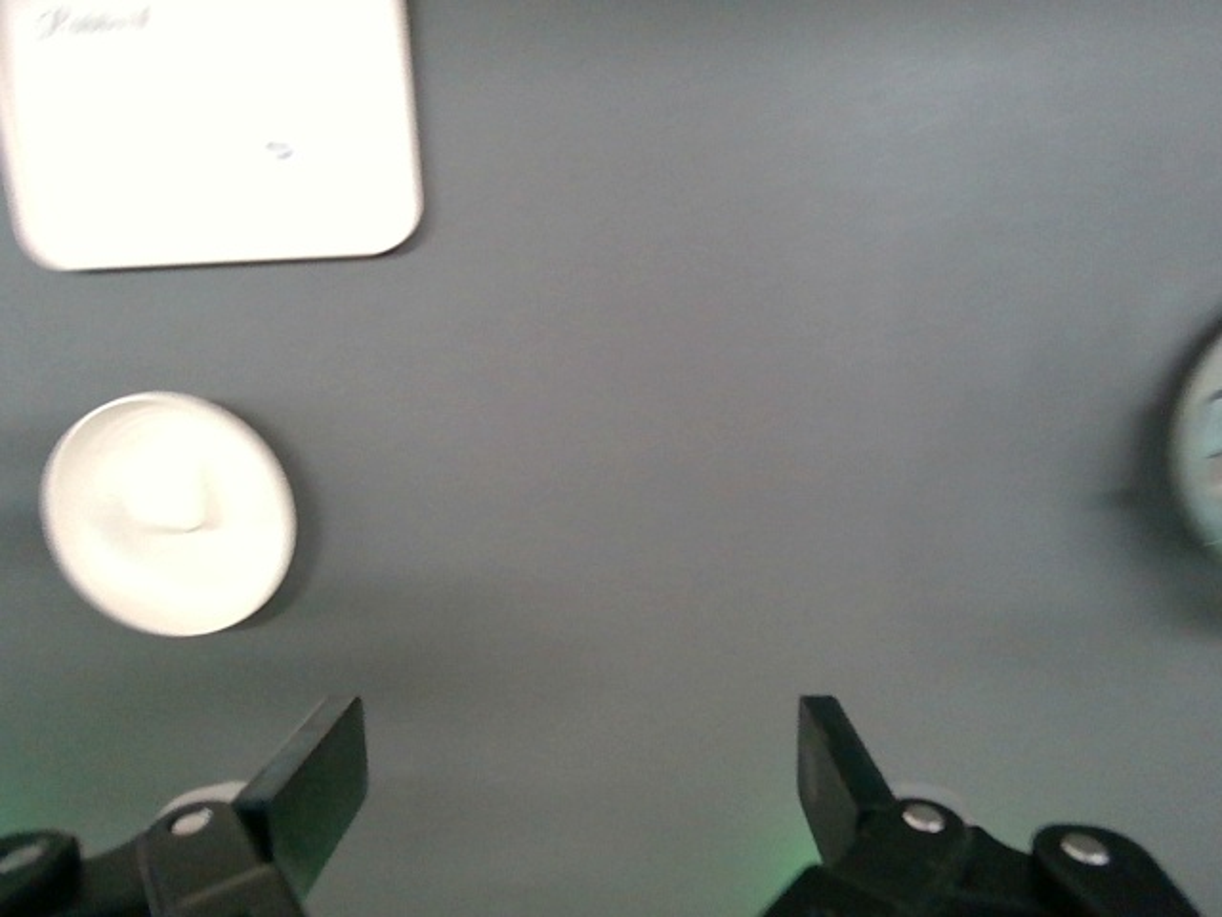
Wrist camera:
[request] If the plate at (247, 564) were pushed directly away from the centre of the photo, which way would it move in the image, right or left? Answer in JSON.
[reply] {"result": "left"}
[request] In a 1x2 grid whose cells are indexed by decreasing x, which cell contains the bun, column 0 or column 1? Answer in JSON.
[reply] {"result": "column 1"}
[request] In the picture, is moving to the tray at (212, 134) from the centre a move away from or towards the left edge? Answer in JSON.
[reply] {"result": "towards"}
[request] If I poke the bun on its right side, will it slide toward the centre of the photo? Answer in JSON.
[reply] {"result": "no"}
